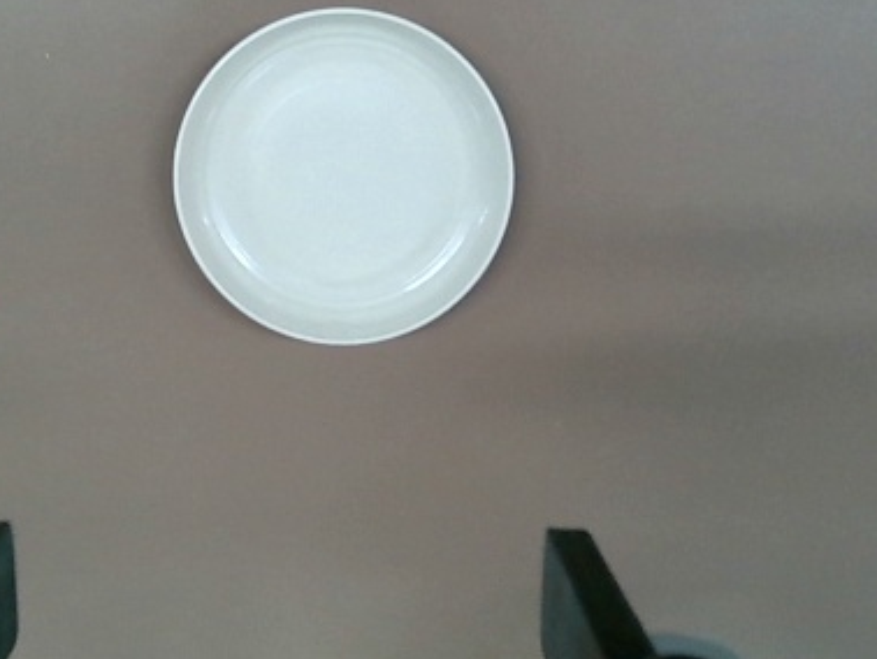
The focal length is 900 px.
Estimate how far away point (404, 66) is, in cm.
52.6
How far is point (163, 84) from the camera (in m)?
0.54
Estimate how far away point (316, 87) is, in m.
0.53
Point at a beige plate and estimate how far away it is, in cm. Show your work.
Position in the image: (342, 175)
Opposite edges: (172, 176), (513, 176)
Apparent size = 513 − 172 = 341 px
Actual size ≈ 19.9 cm
Depth = focal length × actual size ÷ apparent size = 900 × 19.9 ÷ 341 = 52.5 cm
